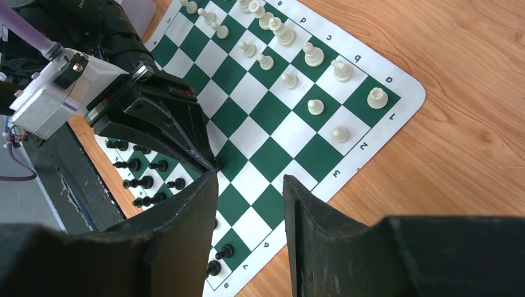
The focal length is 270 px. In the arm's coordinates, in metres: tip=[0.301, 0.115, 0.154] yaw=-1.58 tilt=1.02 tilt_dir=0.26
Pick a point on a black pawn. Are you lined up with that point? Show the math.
Black pawn: at (161, 165)
Where the gripper would land if lowered straight down: (307, 174)
Gap right in the picture: about -0.199 m
Gap up in the picture: about 0.011 m
Picture right, in the arm's axes = (cos(yaw), sin(yaw)) = (cos(-1.58), sin(-1.58)) = (-0.009, -1.000)
Picture up, in the arm's axes = (-sin(yaw), cos(yaw)) = (1.000, -0.009)
Move = gap right * picture right + gap up * picture up = -0.199 * (-0.009, -1.000) + 0.011 * (1.000, -0.009) = (0.013, 0.199) m
Target = tip + move = (0.301, 0.115) + (0.013, 0.199) = (0.314, 0.314) m
Distance to move = sqrt(0.013^2 + 0.199^2) = 0.199 m
Lined up (within 0.02 m)? 0.199 >= 0.02, so no
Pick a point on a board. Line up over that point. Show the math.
Board: at (272, 142)
Where the gripper would land if lowered straight down: (307, 174)
Gap right in the picture: about -0.038 m
Gap up in the picture: about 0.035 m
Picture right, in the arm's axes = (cos(yaw), sin(yaw)) = (cos(-1.58), sin(-1.58)) = (-0.009, -1.000)
Picture up, in the arm's axes = (-sin(yaw), cos(yaw)) = (1.000, -0.009)
Move = gap right * picture right + gap up * picture up = -0.038 * (-0.009, -1.000) + 0.035 * (1.000, -0.009) = (0.035, 0.038) m
Target = tip + move = (0.301, 0.115) + (0.035, 0.038) = (0.336, 0.153) m
Distance to move = sqrt(0.035^2 + 0.038^2) = 0.052 m
Lined up already (within 0.02 m)? 0.052 >= 0.02, so no
